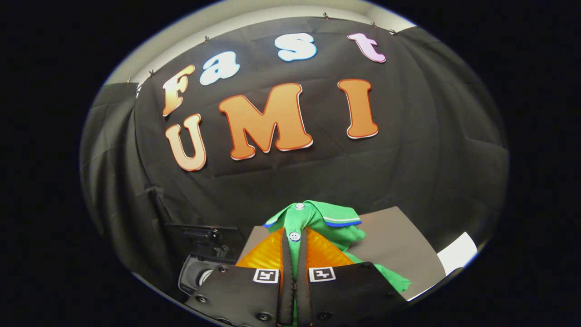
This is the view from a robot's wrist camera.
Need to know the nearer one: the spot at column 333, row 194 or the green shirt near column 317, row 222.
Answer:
green shirt near column 317, row 222
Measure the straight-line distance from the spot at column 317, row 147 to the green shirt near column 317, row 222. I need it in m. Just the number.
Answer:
0.512
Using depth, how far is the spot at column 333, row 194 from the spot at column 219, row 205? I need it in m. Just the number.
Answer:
0.649
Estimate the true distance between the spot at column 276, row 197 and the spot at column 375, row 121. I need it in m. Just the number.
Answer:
0.639
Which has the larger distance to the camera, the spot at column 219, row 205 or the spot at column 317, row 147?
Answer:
spot at column 219, row 205
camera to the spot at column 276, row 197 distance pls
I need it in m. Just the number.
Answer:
0.708
